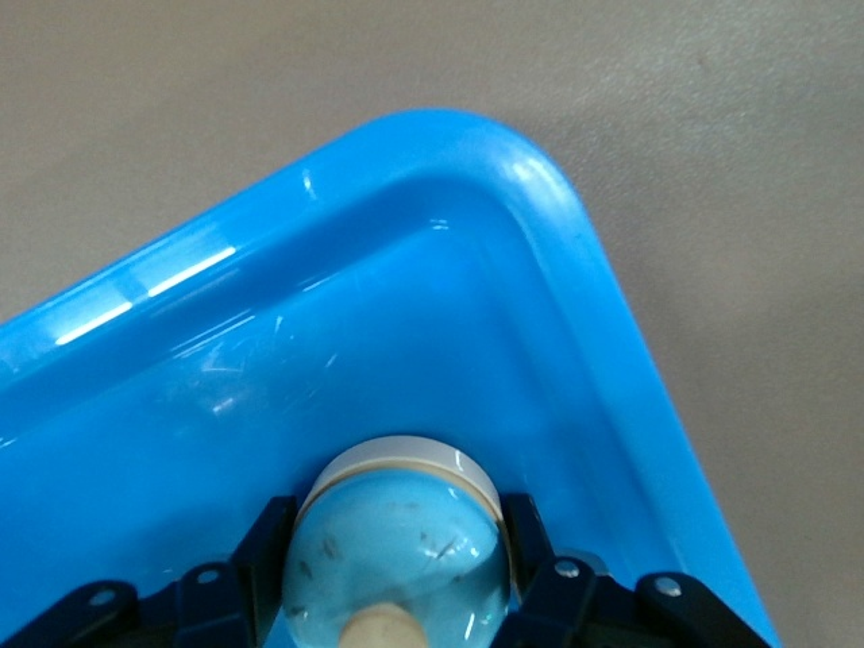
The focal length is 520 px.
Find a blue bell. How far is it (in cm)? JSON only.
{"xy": [397, 554], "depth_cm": 11.6}
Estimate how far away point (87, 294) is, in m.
0.12
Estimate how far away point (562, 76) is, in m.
0.14
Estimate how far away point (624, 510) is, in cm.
14.2
